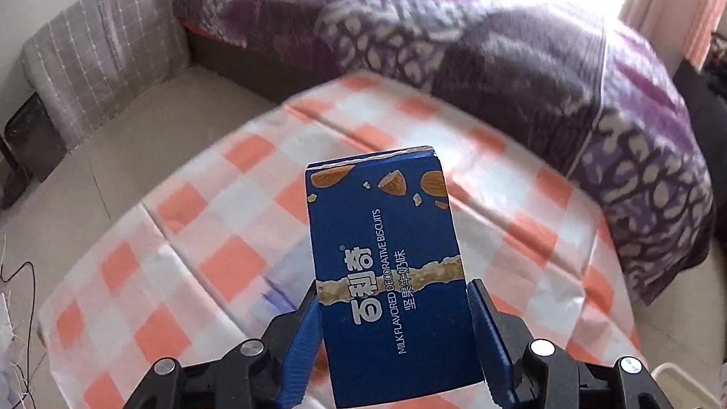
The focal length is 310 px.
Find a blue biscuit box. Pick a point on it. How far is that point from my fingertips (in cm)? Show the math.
Where the fingertips would meet: at (397, 292), depth ≈ 13.1 cm
Blue biscuit box: at (388, 275), depth ≈ 11.2 cm
Forward = object depth - fingertip depth = 11.2 - 13.1 = -1.9 cm
Right of the fingertips ≈ -0.3 cm
Down from the fingertips ≈ -1.2 cm
Distance = √(forward² + right² + down²) = √((-1.9)² + (-0.3)² + (-1.2)²) = 2.3 cm
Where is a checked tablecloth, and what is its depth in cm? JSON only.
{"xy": [200, 271], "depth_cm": 27.0}
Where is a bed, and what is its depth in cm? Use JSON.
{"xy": [455, 26], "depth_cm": 48.7}
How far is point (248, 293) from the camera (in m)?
0.27
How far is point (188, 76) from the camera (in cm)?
96.8
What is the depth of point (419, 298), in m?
0.11
